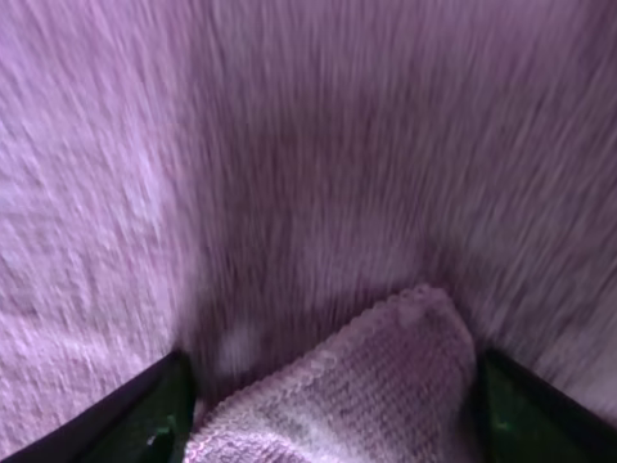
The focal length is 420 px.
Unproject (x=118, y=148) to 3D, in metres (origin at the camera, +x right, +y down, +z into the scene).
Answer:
(-0.035, -0.015, 0.079)

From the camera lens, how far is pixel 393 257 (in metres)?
0.09

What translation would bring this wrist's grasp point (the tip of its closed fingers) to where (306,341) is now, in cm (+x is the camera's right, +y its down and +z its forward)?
(-0.5, -0.9, 0.1)

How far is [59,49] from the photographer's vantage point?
72 millimetres

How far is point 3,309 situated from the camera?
3.73 inches

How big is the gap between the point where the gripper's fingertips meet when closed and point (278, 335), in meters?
0.01

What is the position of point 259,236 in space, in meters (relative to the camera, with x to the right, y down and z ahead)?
(-0.010, 0.001, 0.085)

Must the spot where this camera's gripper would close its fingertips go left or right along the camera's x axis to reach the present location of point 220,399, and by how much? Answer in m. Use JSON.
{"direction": "left", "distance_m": 0.026}

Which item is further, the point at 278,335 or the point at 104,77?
the point at 278,335

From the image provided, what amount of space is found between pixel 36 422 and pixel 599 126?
14.6 cm

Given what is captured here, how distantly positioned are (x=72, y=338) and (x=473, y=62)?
0.333 ft

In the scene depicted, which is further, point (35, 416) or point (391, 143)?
point (35, 416)

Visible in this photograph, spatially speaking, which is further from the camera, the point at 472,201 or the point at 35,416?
the point at 35,416

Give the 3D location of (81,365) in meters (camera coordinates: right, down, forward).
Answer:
(-0.054, 0.032, 0.101)

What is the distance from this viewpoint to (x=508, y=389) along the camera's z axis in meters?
0.08

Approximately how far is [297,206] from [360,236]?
1.4 centimetres

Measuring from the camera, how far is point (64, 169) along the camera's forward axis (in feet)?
0.27

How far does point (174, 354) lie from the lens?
9.2cm

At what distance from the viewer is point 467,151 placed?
7.5cm

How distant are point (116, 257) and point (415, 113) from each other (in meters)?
0.07

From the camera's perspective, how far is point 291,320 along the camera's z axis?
94 millimetres

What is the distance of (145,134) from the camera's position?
0.254ft

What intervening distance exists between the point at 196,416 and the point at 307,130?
0.07 meters
